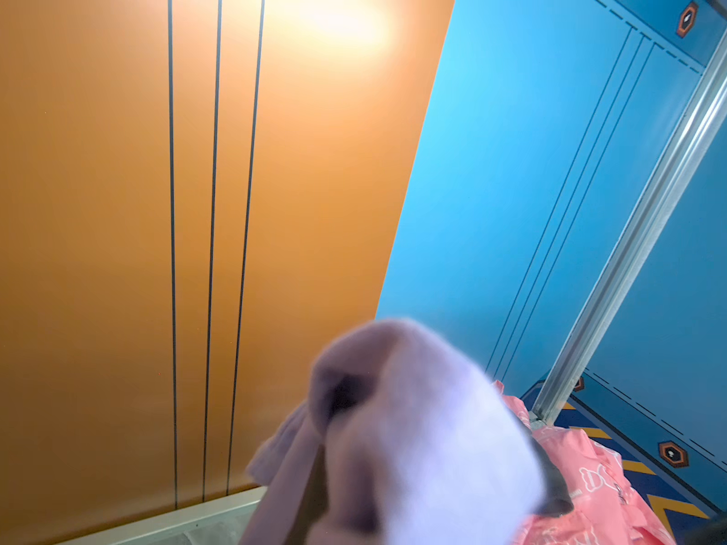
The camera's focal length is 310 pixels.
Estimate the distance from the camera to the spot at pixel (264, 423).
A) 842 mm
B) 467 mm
B
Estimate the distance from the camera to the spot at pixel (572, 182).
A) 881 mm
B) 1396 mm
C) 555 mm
C
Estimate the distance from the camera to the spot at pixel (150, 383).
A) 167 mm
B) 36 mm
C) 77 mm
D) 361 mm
D
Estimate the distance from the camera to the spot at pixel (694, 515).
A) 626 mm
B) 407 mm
A
